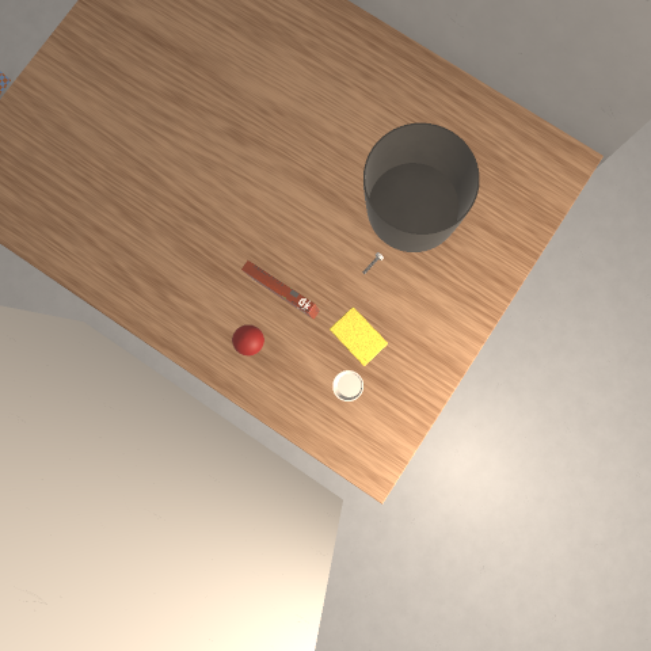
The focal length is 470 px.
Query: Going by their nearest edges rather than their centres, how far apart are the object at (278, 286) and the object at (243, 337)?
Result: 0.081 meters
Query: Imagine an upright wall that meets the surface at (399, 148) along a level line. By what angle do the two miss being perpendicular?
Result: 87 degrees
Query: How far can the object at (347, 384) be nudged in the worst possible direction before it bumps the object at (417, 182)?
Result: 0.284 meters
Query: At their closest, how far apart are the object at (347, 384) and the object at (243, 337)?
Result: 0.172 meters
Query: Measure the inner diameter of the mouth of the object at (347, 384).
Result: 0.057 meters
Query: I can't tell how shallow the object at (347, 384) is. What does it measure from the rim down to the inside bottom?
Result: 0.080 meters
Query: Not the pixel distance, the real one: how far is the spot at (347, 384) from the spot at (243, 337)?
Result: 0.242 meters
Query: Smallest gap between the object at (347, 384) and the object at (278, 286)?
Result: 0.133 meters
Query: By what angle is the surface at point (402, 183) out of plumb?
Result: 90 degrees
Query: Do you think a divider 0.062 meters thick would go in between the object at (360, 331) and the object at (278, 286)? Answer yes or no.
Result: no
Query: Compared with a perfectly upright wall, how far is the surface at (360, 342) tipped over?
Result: 90 degrees
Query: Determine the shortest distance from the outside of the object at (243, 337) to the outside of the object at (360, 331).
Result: 0.141 meters
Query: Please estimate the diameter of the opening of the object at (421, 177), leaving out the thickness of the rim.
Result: 0.218 meters
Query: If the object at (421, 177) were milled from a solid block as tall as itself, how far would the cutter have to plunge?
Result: 0.153 meters
